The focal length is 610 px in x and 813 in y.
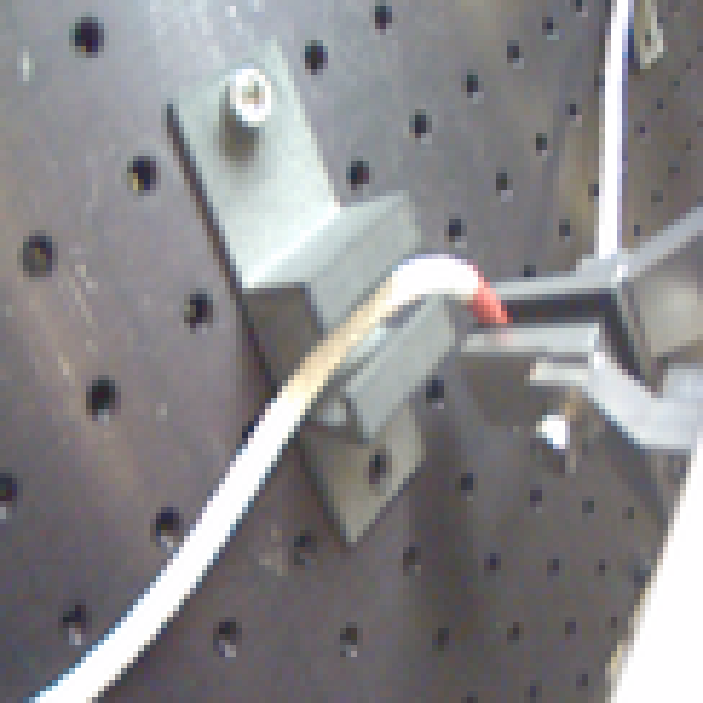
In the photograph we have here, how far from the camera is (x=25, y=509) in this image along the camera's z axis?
103 mm

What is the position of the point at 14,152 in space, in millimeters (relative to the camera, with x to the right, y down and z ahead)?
(-64, -28, 100)

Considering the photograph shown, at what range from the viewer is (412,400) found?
159mm

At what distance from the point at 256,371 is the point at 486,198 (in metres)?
0.084

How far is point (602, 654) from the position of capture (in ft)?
0.735

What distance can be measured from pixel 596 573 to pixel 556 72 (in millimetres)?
144

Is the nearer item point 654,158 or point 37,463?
point 37,463

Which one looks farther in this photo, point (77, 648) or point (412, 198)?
point (412, 198)

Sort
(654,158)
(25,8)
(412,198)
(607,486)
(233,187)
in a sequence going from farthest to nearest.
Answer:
(654,158)
(607,486)
(412,198)
(233,187)
(25,8)

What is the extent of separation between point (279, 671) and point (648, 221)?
204mm

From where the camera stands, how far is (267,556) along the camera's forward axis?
134 mm

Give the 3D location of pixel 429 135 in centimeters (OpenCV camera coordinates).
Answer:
(2.1, -4.5, 16.2)

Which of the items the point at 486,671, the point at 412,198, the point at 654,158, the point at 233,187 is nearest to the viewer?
the point at 233,187

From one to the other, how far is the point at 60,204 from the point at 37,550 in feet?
0.165

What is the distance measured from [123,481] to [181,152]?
52 mm

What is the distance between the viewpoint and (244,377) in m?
0.130

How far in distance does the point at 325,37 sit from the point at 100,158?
60 mm

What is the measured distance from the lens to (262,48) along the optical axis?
0.127 metres

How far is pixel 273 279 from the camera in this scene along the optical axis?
12.0cm

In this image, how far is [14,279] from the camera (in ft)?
0.332

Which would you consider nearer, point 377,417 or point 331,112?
point 377,417

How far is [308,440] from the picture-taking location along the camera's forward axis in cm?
13.5

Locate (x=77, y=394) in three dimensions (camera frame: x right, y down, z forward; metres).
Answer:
(-0.053, 0.006, 0.109)
